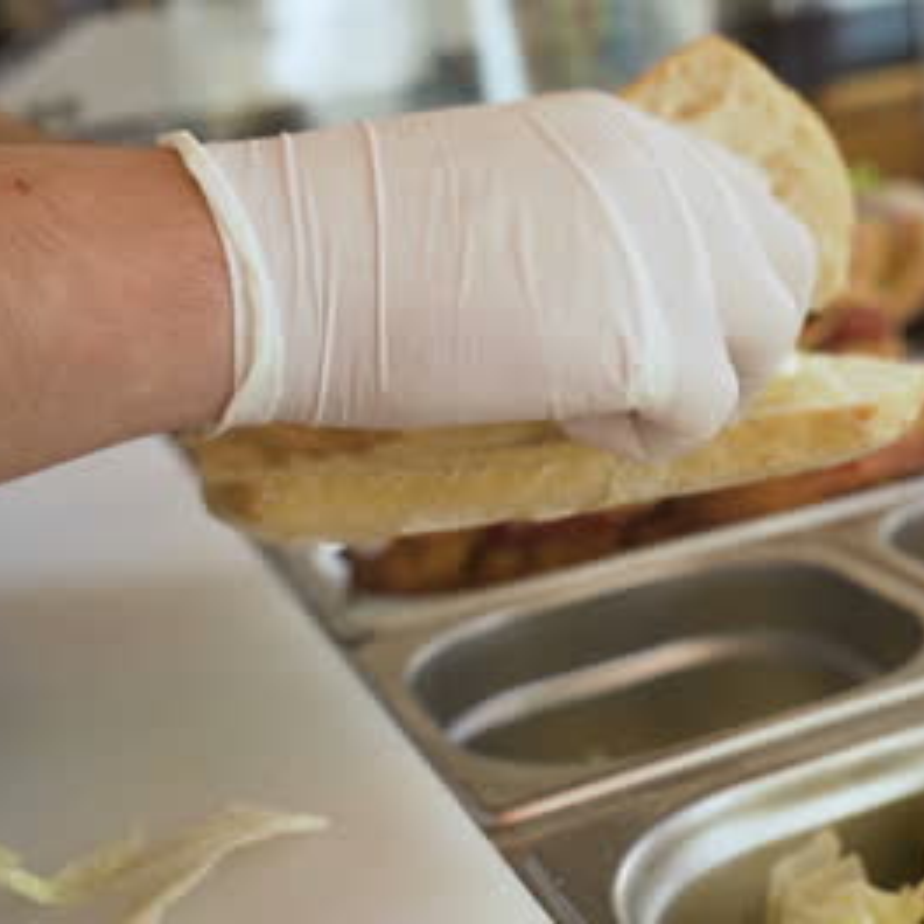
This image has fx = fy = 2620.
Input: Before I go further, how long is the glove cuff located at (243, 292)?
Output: I'd guess 7.8 cm.
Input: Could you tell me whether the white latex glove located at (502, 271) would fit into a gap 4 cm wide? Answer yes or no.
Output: No
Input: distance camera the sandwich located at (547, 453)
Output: Roughly 77.7 cm.
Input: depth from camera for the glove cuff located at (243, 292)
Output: 68.1 cm, roughly.
